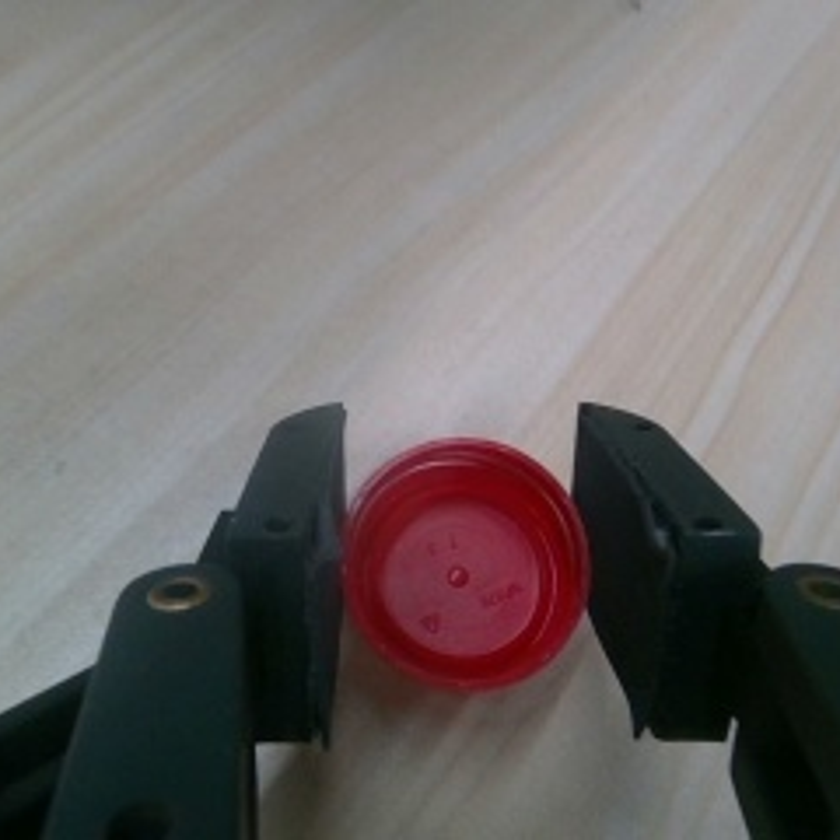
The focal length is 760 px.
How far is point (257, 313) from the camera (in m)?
0.137
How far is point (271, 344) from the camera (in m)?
0.134
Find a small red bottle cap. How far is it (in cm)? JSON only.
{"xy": [467, 554], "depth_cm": 9.1}
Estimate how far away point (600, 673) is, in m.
0.112
